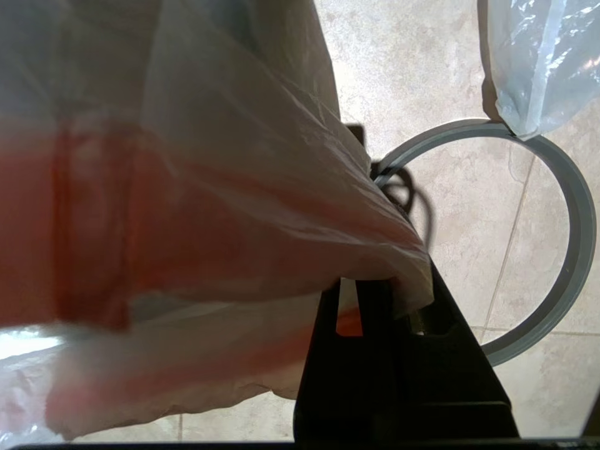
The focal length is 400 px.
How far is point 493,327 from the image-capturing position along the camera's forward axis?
0.411 m

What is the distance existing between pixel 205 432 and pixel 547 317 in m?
0.377

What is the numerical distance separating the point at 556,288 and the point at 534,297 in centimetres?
2.4

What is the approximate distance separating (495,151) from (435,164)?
0.188 ft

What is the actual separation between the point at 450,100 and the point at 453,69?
0.083 feet

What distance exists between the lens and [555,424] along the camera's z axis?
1.503 feet

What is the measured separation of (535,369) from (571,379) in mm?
54

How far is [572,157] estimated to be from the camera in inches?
14.02

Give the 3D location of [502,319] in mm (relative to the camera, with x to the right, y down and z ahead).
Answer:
(215, 100, 408)

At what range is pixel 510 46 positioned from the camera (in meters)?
0.286

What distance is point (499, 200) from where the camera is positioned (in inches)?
14.44

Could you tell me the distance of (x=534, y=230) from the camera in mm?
378

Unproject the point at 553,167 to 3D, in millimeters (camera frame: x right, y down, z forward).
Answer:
(238, -54, 356)

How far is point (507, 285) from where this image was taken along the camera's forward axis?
1.301 feet

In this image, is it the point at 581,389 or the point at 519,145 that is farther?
the point at 581,389

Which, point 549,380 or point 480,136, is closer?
point 480,136

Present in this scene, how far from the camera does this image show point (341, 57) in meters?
0.322

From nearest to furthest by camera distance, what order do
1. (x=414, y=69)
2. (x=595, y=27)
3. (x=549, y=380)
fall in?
1. (x=595, y=27)
2. (x=414, y=69)
3. (x=549, y=380)

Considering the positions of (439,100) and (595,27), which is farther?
(439,100)

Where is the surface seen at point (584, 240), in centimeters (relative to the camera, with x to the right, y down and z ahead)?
(27.9, 1.5, 36.8)

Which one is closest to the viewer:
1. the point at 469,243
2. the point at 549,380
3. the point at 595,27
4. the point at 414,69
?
the point at 595,27

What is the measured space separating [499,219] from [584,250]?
0.301ft

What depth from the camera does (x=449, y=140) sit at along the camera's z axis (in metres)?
0.335
